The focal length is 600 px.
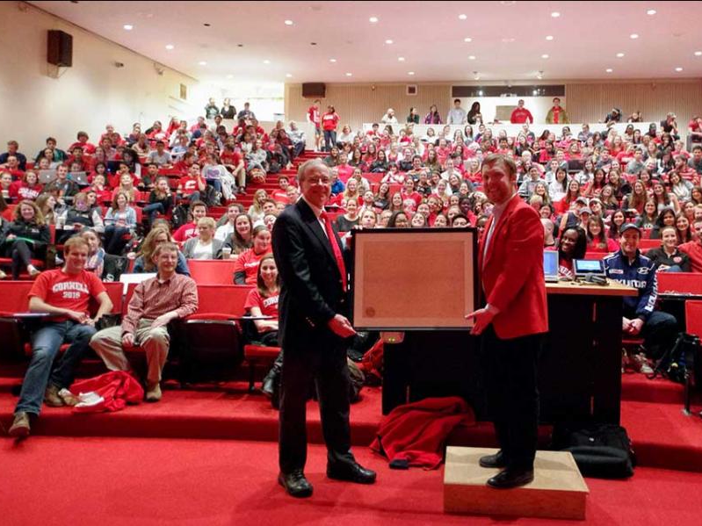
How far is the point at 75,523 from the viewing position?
217cm

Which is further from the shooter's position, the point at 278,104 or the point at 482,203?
the point at 278,104

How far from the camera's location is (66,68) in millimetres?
2045

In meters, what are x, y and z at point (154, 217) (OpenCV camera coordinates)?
(-2.48, -0.58, 7.48)

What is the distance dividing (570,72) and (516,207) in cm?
52

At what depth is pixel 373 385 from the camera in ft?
12.5

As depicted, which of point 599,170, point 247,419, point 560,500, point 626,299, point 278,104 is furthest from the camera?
point 278,104

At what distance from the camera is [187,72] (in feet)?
4.73

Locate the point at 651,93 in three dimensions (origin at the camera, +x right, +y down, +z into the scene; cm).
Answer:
(774, -437, 1547)

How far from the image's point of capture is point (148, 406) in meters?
3.36

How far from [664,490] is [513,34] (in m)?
2.36

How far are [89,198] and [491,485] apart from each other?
6.24m

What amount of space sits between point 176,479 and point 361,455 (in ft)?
2.92

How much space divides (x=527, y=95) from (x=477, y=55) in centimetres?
1321

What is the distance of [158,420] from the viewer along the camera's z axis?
10.4 feet

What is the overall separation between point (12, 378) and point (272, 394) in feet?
6.33

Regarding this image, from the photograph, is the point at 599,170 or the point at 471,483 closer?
the point at 471,483

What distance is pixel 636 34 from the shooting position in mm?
937

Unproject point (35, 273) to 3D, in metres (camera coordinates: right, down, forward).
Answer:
(-2.87, 0.10, 5.39)

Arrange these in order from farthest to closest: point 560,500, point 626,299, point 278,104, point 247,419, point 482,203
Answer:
point 278,104 → point 482,203 → point 626,299 → point 247,419 → point 560,500

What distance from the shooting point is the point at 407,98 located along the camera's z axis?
58.9 feet

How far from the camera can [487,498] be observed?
7.49ft

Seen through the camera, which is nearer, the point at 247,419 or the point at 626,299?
the point at 247,419
